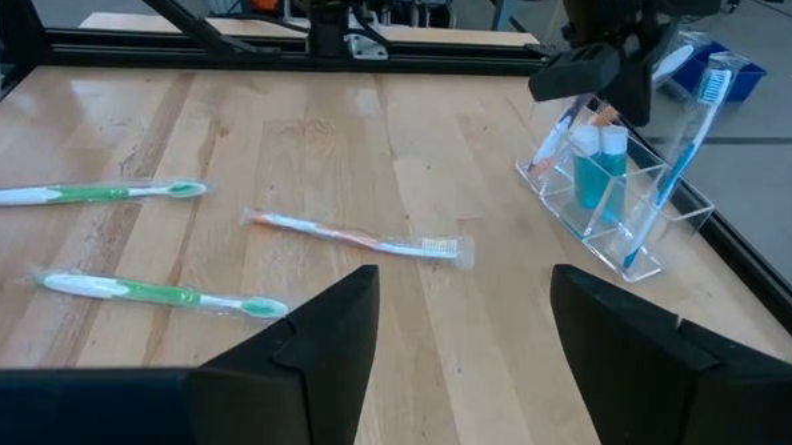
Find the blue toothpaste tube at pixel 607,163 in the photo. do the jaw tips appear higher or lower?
lower
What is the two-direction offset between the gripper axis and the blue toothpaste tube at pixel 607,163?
right by 155 millimeters, then down by 43 millimeters
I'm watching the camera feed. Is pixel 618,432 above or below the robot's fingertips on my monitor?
below
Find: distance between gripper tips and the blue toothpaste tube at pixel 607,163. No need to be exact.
326 millimeters
